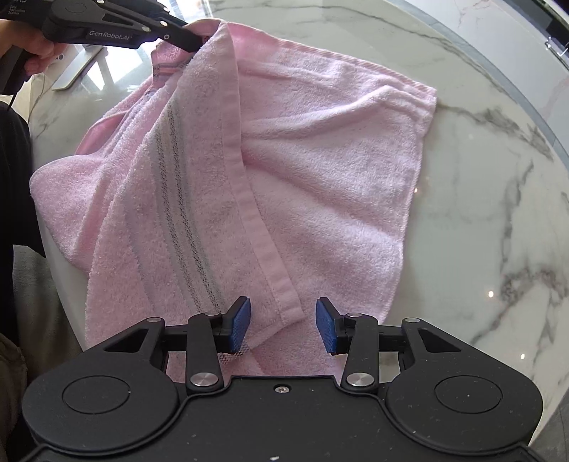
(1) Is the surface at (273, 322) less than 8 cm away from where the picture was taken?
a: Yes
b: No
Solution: b
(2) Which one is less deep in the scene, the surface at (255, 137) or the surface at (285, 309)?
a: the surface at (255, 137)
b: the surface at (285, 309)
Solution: b
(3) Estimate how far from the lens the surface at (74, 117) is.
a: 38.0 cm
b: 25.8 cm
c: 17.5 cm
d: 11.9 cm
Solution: b
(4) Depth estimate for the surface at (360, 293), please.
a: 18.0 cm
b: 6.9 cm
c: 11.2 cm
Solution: a
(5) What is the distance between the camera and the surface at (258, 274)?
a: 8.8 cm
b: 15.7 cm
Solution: b
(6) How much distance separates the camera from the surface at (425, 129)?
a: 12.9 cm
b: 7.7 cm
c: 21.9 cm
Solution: c
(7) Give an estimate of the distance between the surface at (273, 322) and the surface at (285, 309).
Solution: 1.2 cm
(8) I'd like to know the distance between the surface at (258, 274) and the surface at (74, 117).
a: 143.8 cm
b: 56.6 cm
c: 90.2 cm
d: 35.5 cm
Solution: d
